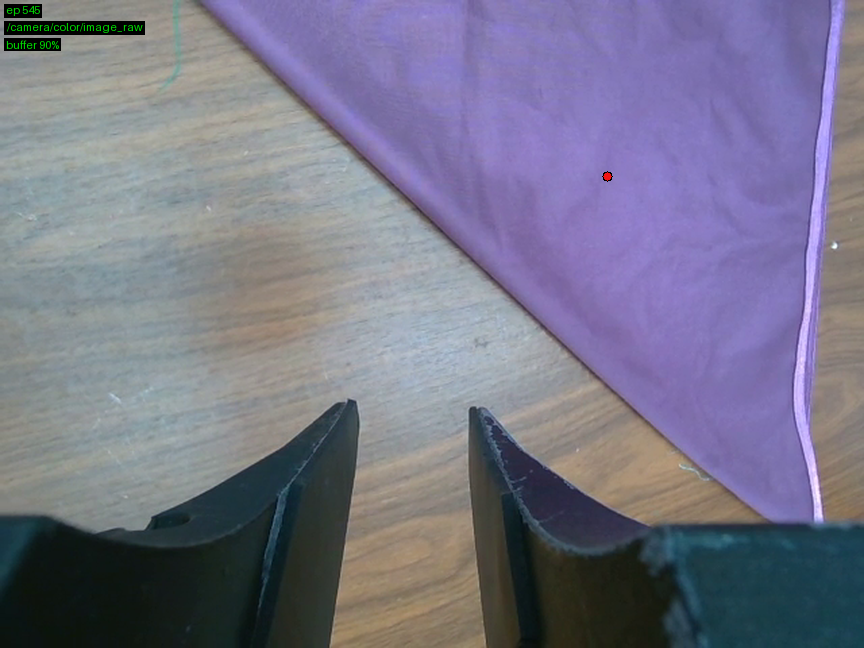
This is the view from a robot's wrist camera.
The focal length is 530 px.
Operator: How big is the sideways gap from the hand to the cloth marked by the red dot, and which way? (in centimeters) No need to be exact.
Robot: 10 centimeters to the right
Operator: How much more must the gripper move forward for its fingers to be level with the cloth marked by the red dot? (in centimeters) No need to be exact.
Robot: 17 centimeters
